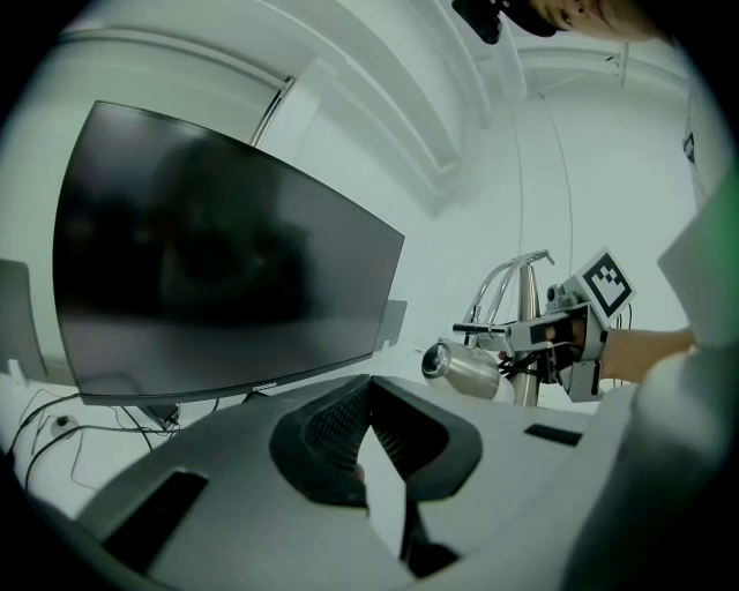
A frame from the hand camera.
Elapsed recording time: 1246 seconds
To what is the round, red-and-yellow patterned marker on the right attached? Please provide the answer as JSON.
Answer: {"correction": "The patterned marker is square and black and white, not round and red and yellow.", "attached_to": "a hand-held gripper device"}
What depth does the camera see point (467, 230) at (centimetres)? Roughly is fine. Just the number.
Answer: 95
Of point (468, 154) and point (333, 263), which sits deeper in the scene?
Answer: point (468, 154)
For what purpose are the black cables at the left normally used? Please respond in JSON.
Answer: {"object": "black cables", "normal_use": "carrying electrical power or signals between devices"}
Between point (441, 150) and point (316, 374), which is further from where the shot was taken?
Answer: point (441, 150)
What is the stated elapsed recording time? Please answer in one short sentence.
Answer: The elapsed recording time is 1246 seconds.
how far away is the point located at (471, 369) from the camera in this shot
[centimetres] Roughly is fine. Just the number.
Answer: 12
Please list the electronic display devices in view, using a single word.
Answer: Monitor
